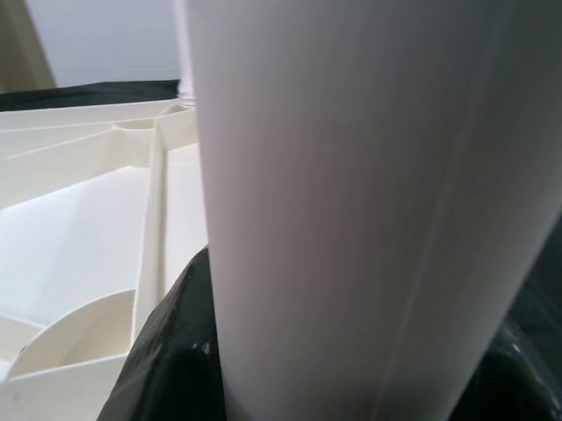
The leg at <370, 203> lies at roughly 49 mm from the camera.
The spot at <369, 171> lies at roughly 47 mm from the camera.
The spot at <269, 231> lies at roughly 54 mm from the camera.
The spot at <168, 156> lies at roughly 287 mm from the camera.
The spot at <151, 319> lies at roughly 63 mm from the camera.
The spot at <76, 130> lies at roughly 295 mm from the camera.
